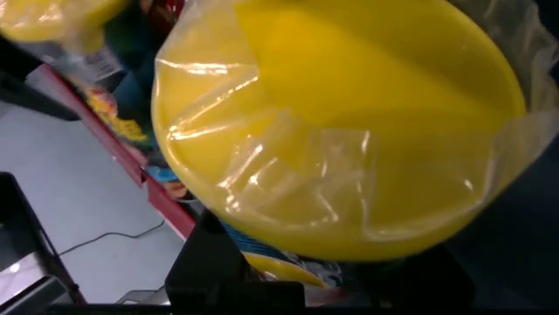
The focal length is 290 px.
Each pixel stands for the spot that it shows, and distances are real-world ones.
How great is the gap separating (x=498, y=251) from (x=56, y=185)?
5.646ft

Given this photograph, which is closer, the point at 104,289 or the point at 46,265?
the point at 46,265

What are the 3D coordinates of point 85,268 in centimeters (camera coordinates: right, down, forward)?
(-82.1, 46.4, 120.8)

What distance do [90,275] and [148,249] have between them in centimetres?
25.4

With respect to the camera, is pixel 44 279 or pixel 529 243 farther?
pixel 44 279

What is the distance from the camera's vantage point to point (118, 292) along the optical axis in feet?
3.788

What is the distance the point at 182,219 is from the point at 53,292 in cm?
33.0

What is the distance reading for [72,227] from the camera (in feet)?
4.235

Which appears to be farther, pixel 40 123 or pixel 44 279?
pixel 40 123

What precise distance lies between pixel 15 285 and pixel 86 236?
96.2 centimetres

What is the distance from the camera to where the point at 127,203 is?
1.314 meters

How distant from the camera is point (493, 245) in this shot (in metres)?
0.254

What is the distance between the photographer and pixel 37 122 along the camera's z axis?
159.4 cm

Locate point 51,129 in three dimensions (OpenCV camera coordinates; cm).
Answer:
(-124.7, -16.1, 155.8)

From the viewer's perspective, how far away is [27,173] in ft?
4.742

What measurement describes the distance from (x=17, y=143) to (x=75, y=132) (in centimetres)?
33.1

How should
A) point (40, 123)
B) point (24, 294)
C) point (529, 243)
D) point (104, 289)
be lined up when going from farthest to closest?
1. point (40, 123)
2. point (104, 289)
3. point (24, 294)
4. point (529, 243)

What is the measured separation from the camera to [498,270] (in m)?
0.246

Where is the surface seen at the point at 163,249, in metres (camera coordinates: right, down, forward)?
(-0.487, 0.385, 1.208)

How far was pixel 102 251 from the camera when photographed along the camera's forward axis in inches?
48.45

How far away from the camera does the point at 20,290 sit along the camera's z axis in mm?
433

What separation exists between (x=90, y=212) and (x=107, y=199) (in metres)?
0.091

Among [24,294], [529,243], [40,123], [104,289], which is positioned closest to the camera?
[529,243]
